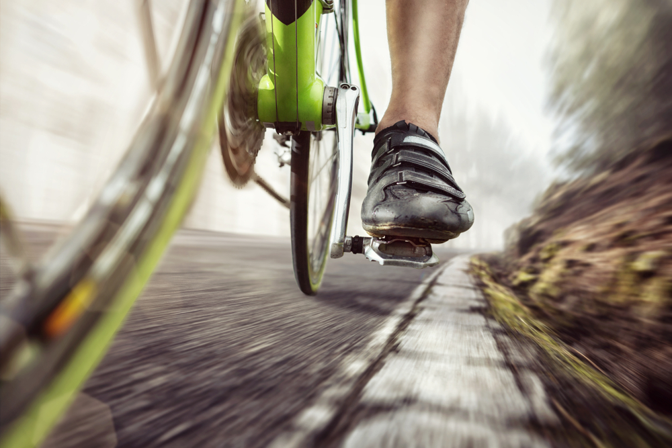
Between the chainring at (243, 104) and the shoe sole at (410, 232), the one lying at greater depth is the chainring.
Relative to the camera, the pedal platform at (393, 250) sits at a depth of 0.427 m.
The black cycling shoe at (412, 188) and the shoe sole at (410, 232) sit about 0.045 m from each other.
Checking the spot at pixel (199, 2) against the black cycling shoe at (412, 188), the one with less depth is the spot at pixel (199, 2).
The distance of the spot at pixel (50, 264) from the pedal platform at (393, 250) is about 0.303 m.
Judging by eye, the crank arm at (344, 164) is 0.452 m from the camera.
For the spot at pixel (335, 97) versus the spot at pixel (106, 220), closer to the camera is the spot at pixel (106, 220).
